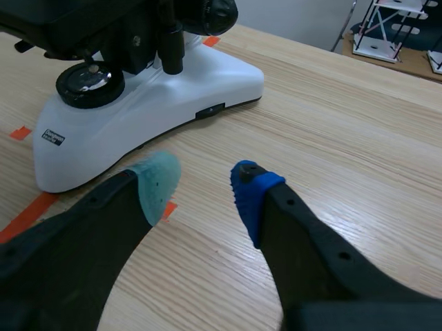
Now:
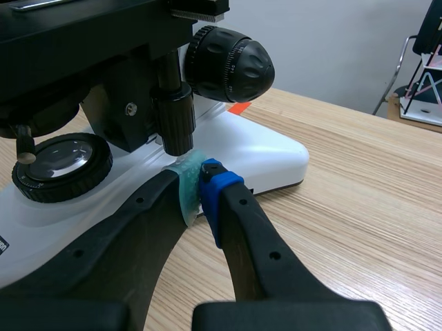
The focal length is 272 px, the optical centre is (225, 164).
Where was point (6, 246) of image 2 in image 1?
[63, 138]
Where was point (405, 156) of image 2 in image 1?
[337, 79]
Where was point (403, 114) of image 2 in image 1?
[355, 50]
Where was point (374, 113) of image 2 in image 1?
[332, 49]
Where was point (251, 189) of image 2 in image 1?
[223, 103]
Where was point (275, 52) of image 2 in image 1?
out of view
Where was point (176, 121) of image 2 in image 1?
[172, 47]
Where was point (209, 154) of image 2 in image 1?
[191, 76]
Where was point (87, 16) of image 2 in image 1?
out of view
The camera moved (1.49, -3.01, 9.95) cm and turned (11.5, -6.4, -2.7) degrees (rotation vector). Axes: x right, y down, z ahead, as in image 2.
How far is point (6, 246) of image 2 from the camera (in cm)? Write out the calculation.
Match in image 1: (63, 138)
Lens distortion: small
Corrected for the turn = (63, 138) rotated by (-11.5, 6.4, 2.7) degrees = (102, 186)
Parallax in x = 102 - 6 = 96 px
Pixels from centre = 102 - 225 = -123 px
Depth = (focal length * move right - pixels from centre * move ahead) / parallax = (272 * 1.49 - (-123) * 9.95) / 96 = (405.28 - (-1223.85)) / 96 = 1629.13 / 96 = 17.0 cm
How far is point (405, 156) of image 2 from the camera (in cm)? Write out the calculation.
Match in image 1: (337, 79)
Lens distortion: small
Corrected for the turn = (337, 79) rotated by (-11.5, 6.4, 2.7) degrees = (372, 139)
Parallax in x = 372 - 405 = -33 px
Pixels from centre = 372 - 225 = 147 px
Depth = (focal length * move right - pixels from centre * move ahead) / parallax = (272 * 1.49 - 147 * 9.95) / (-33) = (405.28 - 1462.65) / (-33) = -1057.37 / (-33) = 32.0 cm
